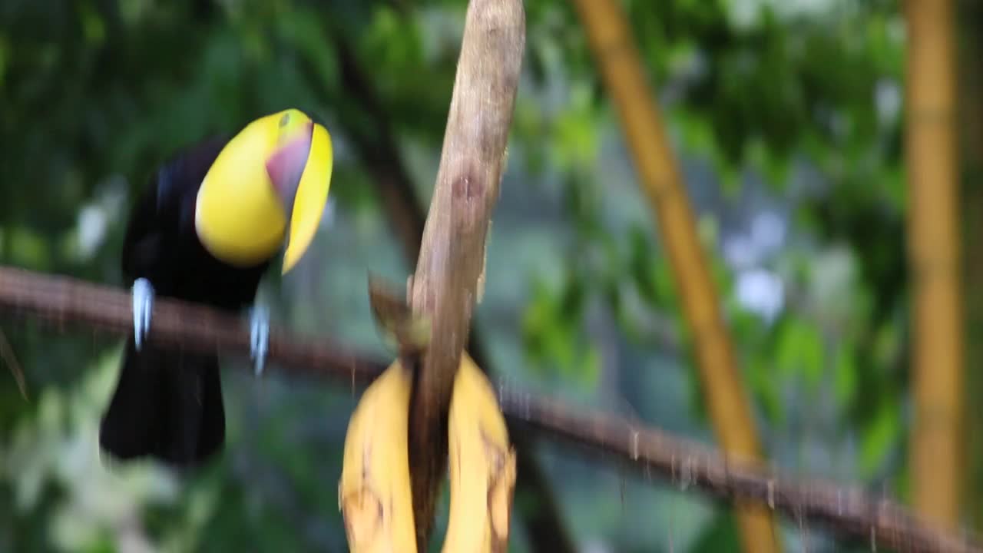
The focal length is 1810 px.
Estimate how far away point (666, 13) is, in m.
2.04
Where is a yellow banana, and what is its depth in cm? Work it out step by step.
Location: (379, 469)
Edges: (374, 552), (389, 365)
Size in the image = √((389 − 374)² + (552 − 365)²) = 188 px
Physical size ≈ 10.9 cm
Distance from the camera = focal length × physical size ÷ size in the image = 1810 × 10.9 ÷ 188 = 104.9 cm
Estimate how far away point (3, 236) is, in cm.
187.9
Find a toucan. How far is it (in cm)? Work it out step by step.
Location: (214, 269)
Edges: (132, 458), (285, 109)
Size in the image = √((285 − 132)² + (458 − 109)²) = 381 px
Physical size ≈ 32.2 cm
Distance from the camera = focal length × physical size ÷ size in the image = 1810 × 32.2 ÷ 381 = 153.0 cm
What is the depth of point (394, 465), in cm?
105.4
